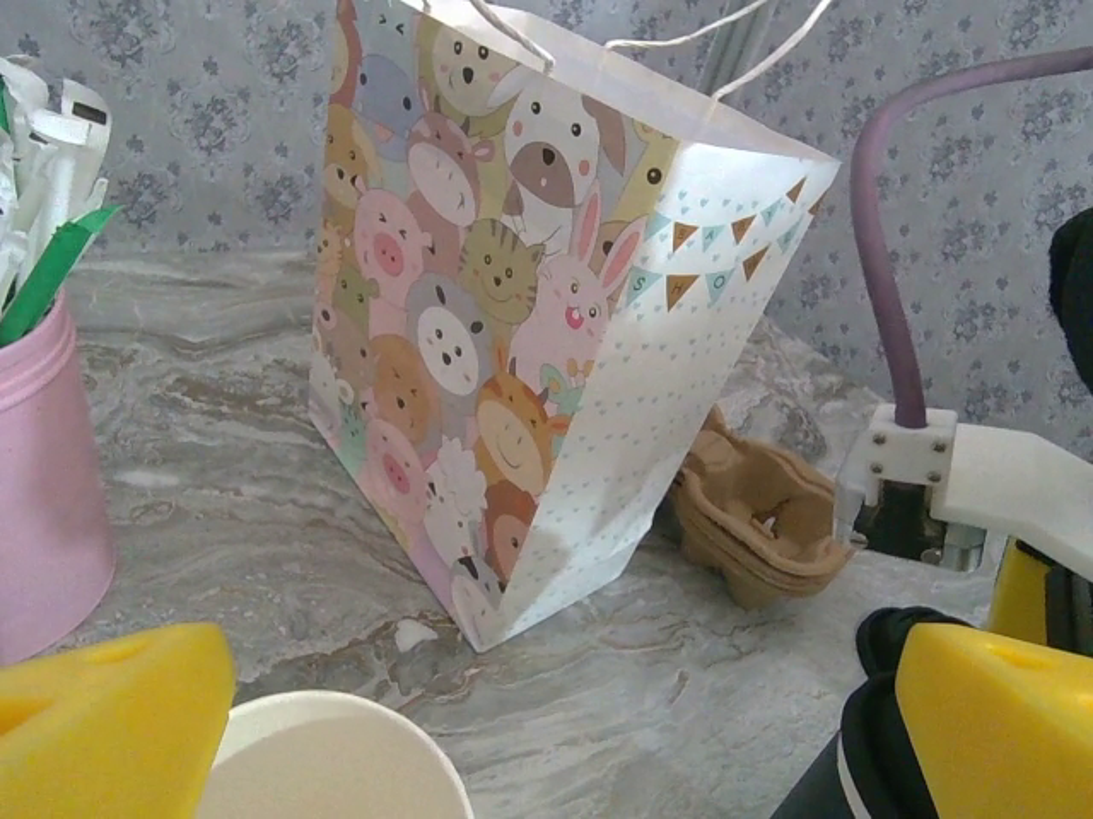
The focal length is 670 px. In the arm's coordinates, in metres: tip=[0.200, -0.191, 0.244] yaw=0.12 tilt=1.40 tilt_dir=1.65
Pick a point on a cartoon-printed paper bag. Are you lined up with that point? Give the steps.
Cartoon-printed paper bag: pixel (530, 307)
Spot straight below the gripper: below the picture
Gap right in the picture ≈ -0.003 m
Gap up in the picture ≈ 0.187 m
Picture right, in the arm's axes = (cos(yaw), sin(yaw)) = (cos(0.12), sin(0.12)) = (0.993, 0.120)
Picture up, in the arm's axes = (-sin(yaw), cos(yaw)) = (-0.120, 0.993)
Move = gap right · picture right + gap up · picture up = -0.003 · (0.993, 0.120) + 0.187 · (-0.120, 0.993) = (-0.025, 0.185) m
Goal = tip + move = (0.200, -0.191) + (-0.025, 0.185) = (0.175, -0.006) m
Length of the move = √((-0.025)² + 0.185²) = 0.187 m
Lined up (within 0.02 m)? 0.187 ≥ 0.02, so no
